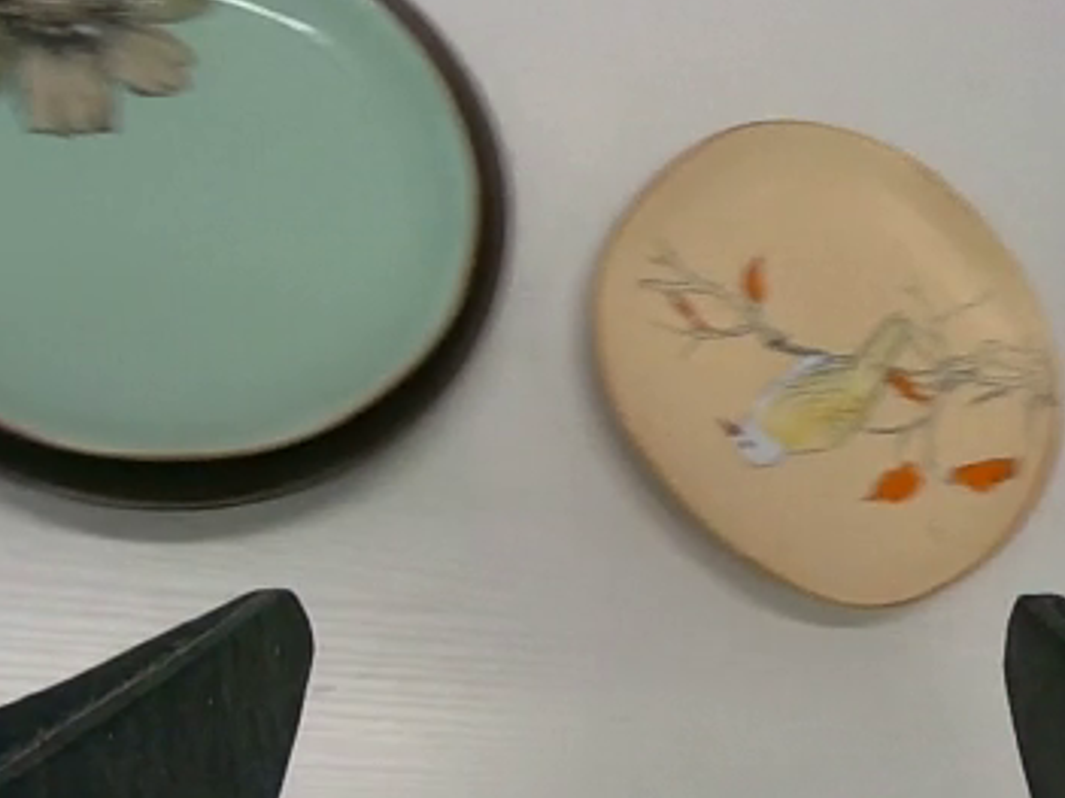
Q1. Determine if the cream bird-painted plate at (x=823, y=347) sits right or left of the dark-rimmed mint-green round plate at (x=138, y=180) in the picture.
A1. Right.

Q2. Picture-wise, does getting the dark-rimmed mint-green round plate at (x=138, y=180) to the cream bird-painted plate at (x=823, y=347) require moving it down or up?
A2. Down.

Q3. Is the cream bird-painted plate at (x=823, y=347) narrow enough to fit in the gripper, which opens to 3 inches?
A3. No.

